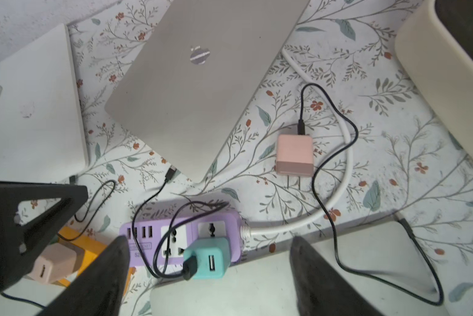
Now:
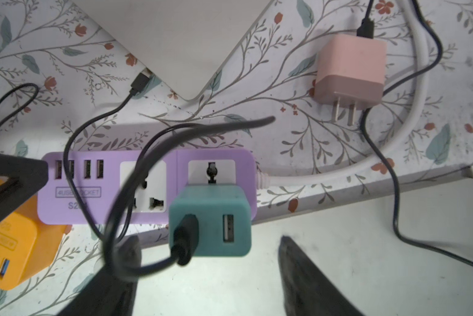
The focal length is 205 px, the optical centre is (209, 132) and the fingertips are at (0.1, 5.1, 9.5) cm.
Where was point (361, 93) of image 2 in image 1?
[299, 171]
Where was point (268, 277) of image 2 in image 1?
[257, 300]
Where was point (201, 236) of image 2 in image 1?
[198, 267]
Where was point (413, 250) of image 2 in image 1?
[356, 278]
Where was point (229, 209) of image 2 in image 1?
[212, 252]
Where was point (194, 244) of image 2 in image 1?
[193, 270]
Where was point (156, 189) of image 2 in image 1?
[181, 242]
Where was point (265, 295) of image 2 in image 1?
[255, 312]
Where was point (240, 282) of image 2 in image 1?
[239, 304]
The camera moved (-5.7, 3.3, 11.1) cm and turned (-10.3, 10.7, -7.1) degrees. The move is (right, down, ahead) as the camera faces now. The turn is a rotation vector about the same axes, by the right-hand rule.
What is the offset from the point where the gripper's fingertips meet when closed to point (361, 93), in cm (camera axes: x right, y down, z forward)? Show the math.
Match in image 1: (299, 171)
Lens distortion: small
Without the rotation = (299, 171) rotated by (10.3, -10.7, 7.1) degrees = (252, 140)
Disparity in x = 252 − 361 = -109 px
Pixels from centre = 252 − 209 = 43 px
Depth = (focal length × move right − pixels from centre × move ahead) / disparity = (205 × (-5.7) − 43 × 11.1) / (-109) = (-1168.5 − 477.3) / (-109) = -1645.8 / (-109) = 15.1 cm
Right of the camera ≈ 11.2 cm
Down from the camera ≈ -2.7 cm
Offset = (right, down, depth) − fingertips = (11.2, -2.7, 15.1) − (0.1, 5.1, 9.5) = (11.1, -7.8, 5.6) cm
Between the fingers? no
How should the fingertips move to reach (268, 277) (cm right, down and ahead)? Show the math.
Match in image 1: (257, 300)
Lens distortion: small
Without the rotation = (257, 300) rotated by (10.3, -10.7, 7.1) degrees = (199, 246)
Disparity in x = 199 − 268 = -69 px
Pixels from centre = 199 − 209 = -10 px
Depth = (focal length × move right − pixels from centre × move ahead) / disparity = (205 × (-5.7) − (-10) × 11.1) / (-69) = (-1168.5 − (-111)) / (-69) = -1057.5 / (-69) = 15.3 cm
Right of the camera ≈ 4.4 cm
Down from the camera ≈ 10.0 cm
Offset = (right, down, depth) − fingertips = (4.4, 10.0, 15.3) − (0.1, 5.1, 9.5) = (4.3, 4.9, 5.8) cm
Between the fingers? no
